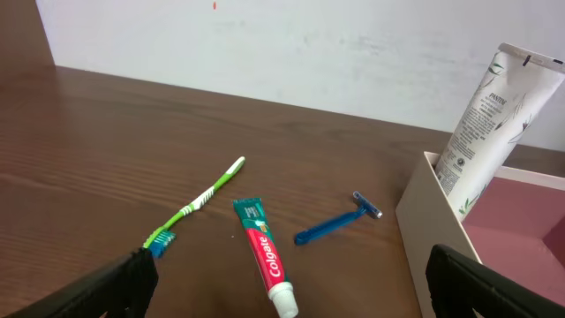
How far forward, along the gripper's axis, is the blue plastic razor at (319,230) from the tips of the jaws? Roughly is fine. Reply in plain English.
Projected onto the approach axis, the distance from the fingertips to the blue plastic razor at (319,230) comes to 0.18m.
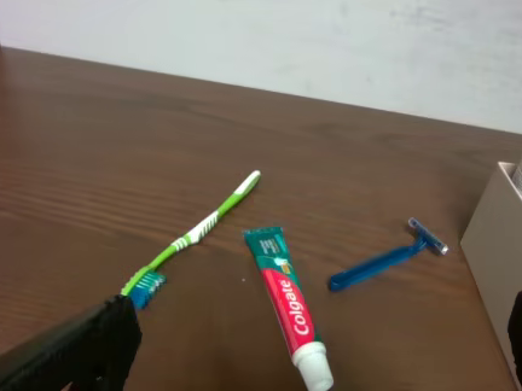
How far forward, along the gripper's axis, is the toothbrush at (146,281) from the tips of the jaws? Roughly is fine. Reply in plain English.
Projected onto the approach axis, the distance from the fingertips to the toothbrush at (146,281) comes to 0.14m.
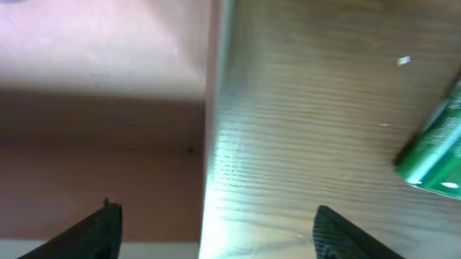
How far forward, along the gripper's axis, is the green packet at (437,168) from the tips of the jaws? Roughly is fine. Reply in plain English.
Projected onto the approach axis, the distance from the fingertips to the green packet at (437,168) comes to 0.07m.
